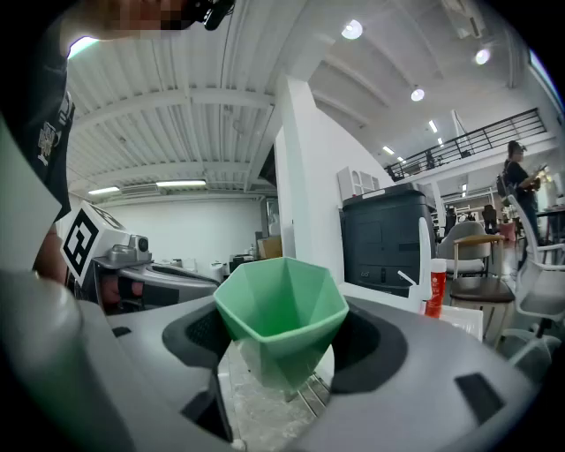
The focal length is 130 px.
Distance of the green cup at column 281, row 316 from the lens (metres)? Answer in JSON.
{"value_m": 0.101}

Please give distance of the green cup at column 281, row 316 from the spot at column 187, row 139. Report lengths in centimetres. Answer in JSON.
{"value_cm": 286.1}

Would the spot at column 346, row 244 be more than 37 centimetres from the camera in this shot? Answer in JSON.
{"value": true}

